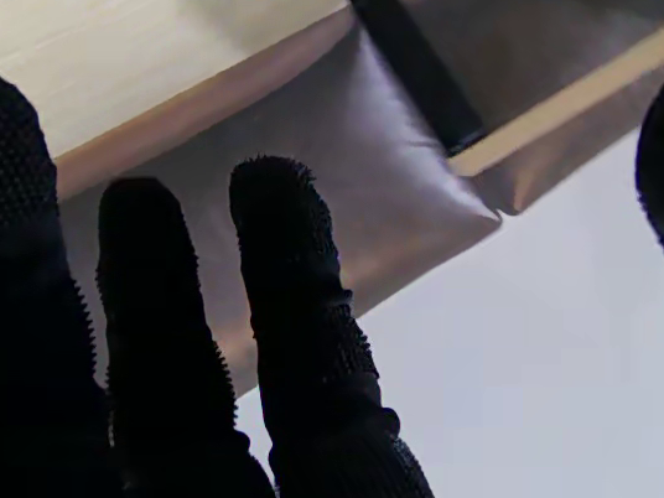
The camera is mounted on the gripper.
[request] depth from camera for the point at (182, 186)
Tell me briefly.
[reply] Estimated at 504 mm.
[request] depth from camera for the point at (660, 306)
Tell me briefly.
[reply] Estimated at 591 mm.
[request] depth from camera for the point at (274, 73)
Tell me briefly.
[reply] Estimated at 537 mm.
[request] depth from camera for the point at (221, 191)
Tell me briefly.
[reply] Estimated at 513 mm.
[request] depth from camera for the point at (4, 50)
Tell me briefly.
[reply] Estimated at 286 mm.
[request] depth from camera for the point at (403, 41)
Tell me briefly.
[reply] Estimated at 380 mm.
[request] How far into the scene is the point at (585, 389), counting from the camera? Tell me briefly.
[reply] 562 mm from the camera.
